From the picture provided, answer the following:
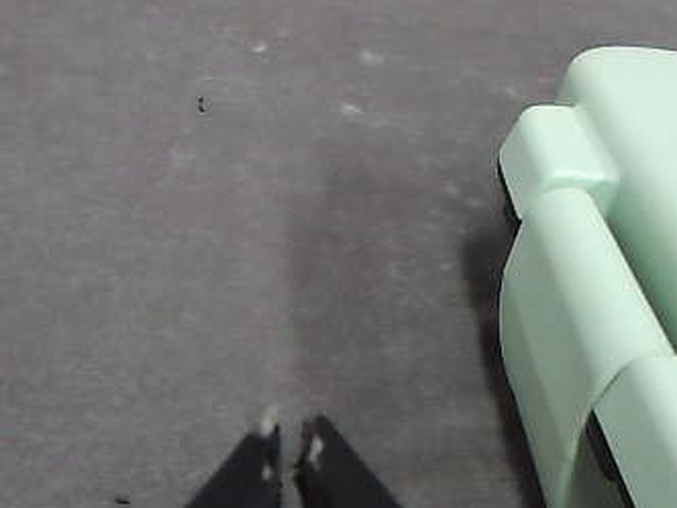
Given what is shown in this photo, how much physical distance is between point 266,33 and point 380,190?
0.174m

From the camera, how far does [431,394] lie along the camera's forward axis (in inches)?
11.94

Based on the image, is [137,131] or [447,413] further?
[137,131]

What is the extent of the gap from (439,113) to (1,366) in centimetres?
27.0

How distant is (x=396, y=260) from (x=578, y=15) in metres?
0.342

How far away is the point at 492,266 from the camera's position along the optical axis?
1.210 feet

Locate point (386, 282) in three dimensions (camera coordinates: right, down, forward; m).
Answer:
(0.018, 0.011, 0.350)

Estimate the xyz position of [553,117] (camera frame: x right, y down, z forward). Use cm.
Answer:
(7.1, -4.5, 30.8)

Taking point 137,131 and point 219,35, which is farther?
point 219,35

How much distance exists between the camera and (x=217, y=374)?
29.6 centimetres

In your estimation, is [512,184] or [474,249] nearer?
[512,184]

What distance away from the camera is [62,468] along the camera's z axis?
25.7cm

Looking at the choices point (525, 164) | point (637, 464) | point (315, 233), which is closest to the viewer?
point (637, 464)

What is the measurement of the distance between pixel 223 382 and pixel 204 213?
0.319 feet

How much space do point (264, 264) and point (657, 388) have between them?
6.85 inches

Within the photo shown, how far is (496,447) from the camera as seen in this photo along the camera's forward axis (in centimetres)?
28.8

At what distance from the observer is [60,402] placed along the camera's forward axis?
27.7 centimetres

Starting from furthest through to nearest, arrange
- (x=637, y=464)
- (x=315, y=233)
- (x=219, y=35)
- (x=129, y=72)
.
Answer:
(x=219, y=35) > (x=129, y=72) > (x=315, y=233) > (x=637, y=464)

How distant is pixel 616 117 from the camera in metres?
0.298

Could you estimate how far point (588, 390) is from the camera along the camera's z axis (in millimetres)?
227

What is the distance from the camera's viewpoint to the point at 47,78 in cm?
44.9

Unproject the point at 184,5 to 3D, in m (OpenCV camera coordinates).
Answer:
(-0.093, -0.151, 0.554)

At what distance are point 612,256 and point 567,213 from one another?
2.2 centimetres
